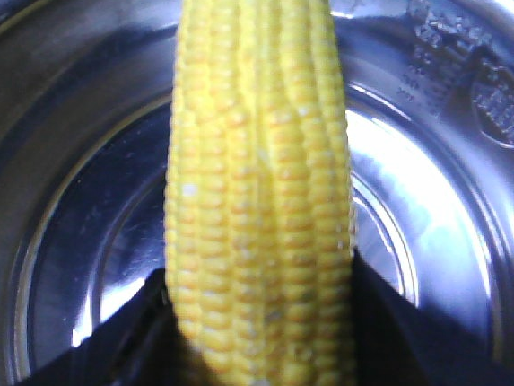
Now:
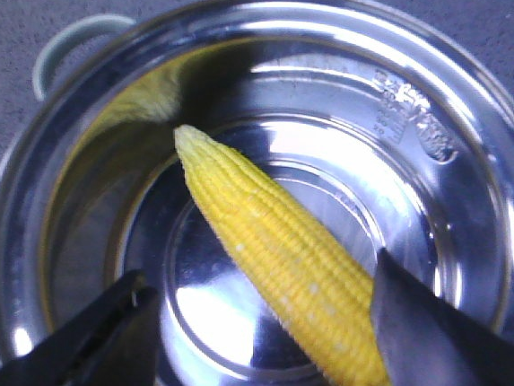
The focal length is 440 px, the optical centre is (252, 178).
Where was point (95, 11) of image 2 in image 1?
out of view
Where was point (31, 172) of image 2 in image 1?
out of view
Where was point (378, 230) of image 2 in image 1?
[402, 238]
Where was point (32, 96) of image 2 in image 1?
out of view
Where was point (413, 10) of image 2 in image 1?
out of view
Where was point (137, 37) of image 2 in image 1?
out of view
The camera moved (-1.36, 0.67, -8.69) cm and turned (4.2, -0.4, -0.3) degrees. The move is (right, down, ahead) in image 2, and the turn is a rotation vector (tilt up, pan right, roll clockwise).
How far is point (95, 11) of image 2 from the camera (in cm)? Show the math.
Same point in image 1: out of view, so can't triangulate
Depth ≈ 42.0 cm
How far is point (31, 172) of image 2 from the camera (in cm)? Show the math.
Same point in image 1: out of view, so can't triangulate
Depth ≈ 20.3 cm
